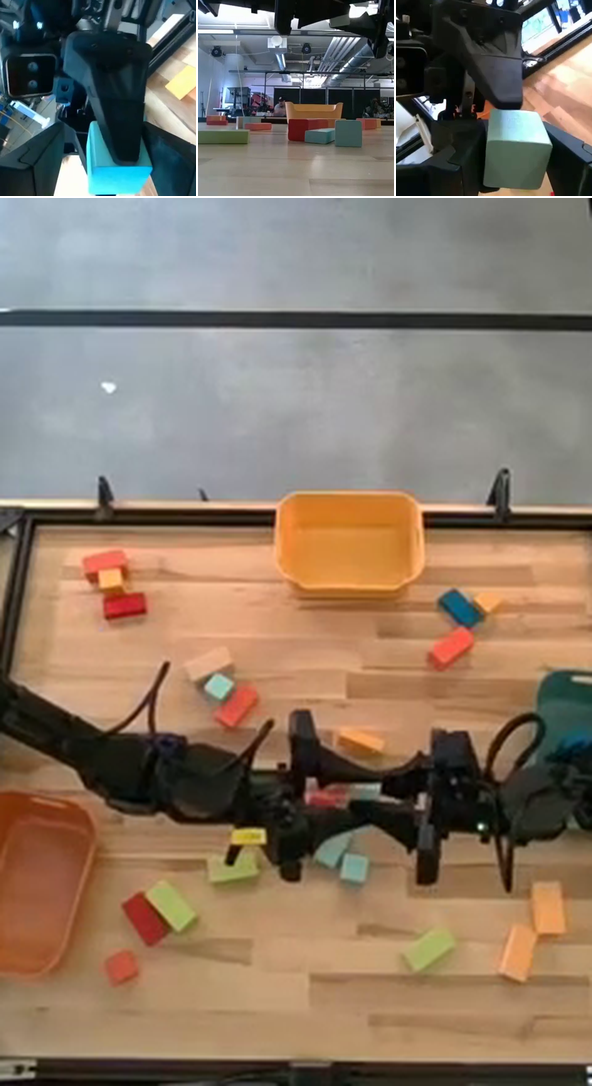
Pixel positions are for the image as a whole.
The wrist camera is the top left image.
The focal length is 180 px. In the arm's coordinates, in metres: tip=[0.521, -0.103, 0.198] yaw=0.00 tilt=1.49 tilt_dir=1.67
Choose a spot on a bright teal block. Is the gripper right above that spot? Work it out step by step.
Bright teal block: pixel (118, 166)
Going straight down, the gripper lands at: (103, 130)
Error right in the picture ≈ 0.004 m
Error up in the picture ≈ -0.030 m
Picture right, in the arm's axes = (cos(yaw), sin(yaw)) = (cos(0.00), sin(0.00)) = (1.000, 0.000)
Picture up, in the arm's axes = (-sin(yaw), cos(yaw)) = (0.000, 1.000)
Move = error right × picture right + error up × picture up = 0.004 × (1.000, 0.000) + (-0.030) × (0.000, 1.000) = (0.004, -0.030) m
Target = tip + move = (0.521, -0.103) + (0.004, -0.030) = (0.525, -0.133) m
Length of the move = √(0.004² + (-0.030)²) = 0.030 m
Lined up (within 0.02 m)? 0.030 ≥ 0.02, so no
